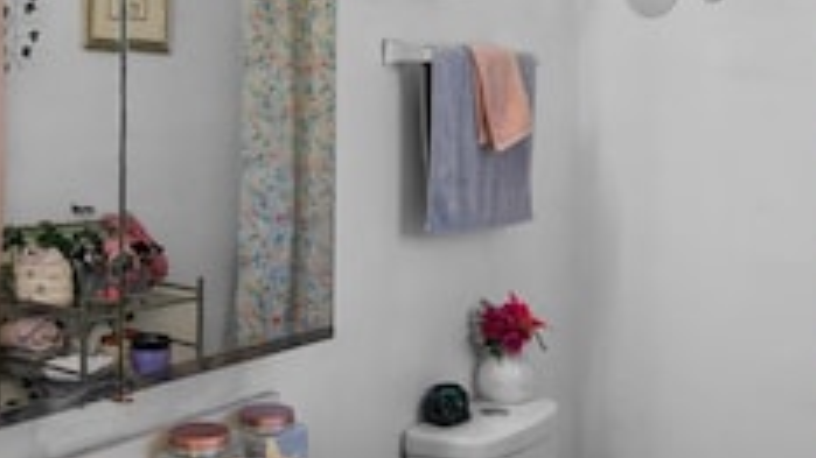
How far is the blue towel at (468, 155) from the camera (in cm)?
206.1
